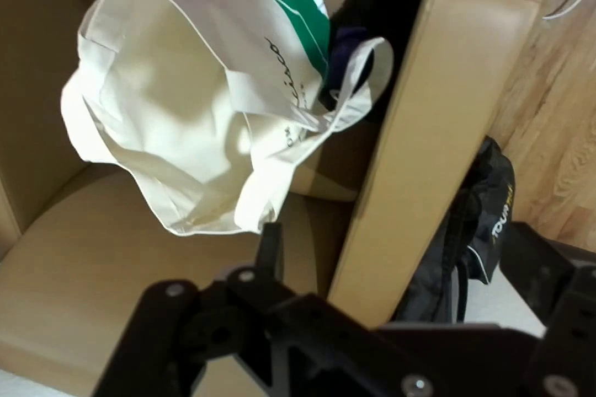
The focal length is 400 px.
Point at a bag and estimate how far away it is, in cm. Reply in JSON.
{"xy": [184, 111], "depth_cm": 54.4}
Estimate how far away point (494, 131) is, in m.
1.117
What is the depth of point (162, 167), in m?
0.512
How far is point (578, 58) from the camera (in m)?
0.970
